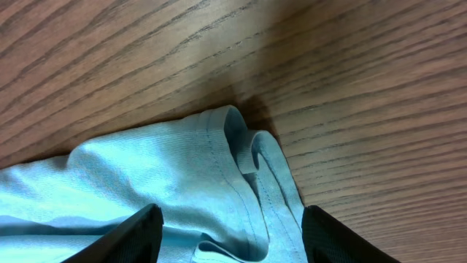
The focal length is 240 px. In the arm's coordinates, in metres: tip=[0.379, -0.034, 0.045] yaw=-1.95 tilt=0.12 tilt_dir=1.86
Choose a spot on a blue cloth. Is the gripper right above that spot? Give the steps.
Blue cloth: pixel (195, 164)
Going straight down, the gripper lands at: (236, 173)
Offset right in the picture ~ -0.021 m
Offset up in the picture ~ 0.002 m
Picture right, in the arm's axes = (cos(yaw), sin(yaw)) = (cos(-1.95), sin(-1.95)) = (-0.370, -0.929)
Picture up, in the arm's axes = (-sin(yaw), cos(yaw)) = (0.929, -0.370)
Move = offset right * picture right + offset up * picture up = -0.021 * (-0.370, -0.929) + 0.002 * (0.929, -0.370) = (0.010, 0.019) m
Target = tip + move = (0.379, -0.034) + (0.010, 0.019) = (0.389, -0.015) m
Distance to move = sqrt(0.010**2 + 0.019**2) = 0.021 m
Lined up (within 0.02 m)? 0.021 >= 0.02, so no
